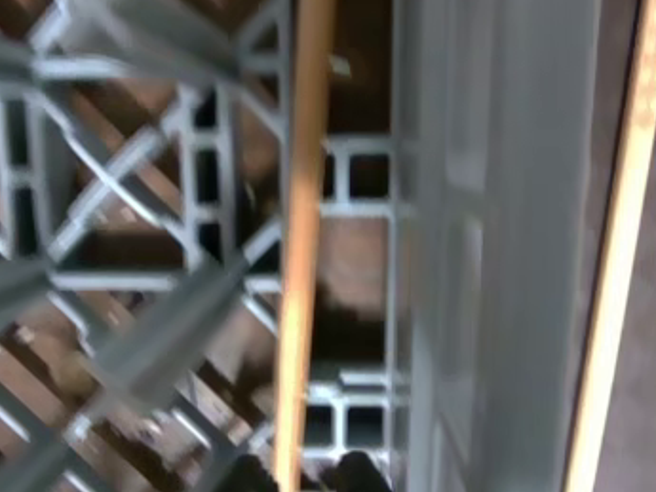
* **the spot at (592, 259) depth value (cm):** 16.9
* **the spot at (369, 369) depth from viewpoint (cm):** 16.4
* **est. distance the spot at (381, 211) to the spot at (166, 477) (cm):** 10.2
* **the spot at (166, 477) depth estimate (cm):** 18.1
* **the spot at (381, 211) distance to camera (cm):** 15.9
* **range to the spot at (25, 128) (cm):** 15.6
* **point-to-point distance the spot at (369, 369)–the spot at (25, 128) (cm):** 11.0
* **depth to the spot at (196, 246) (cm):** 15.9
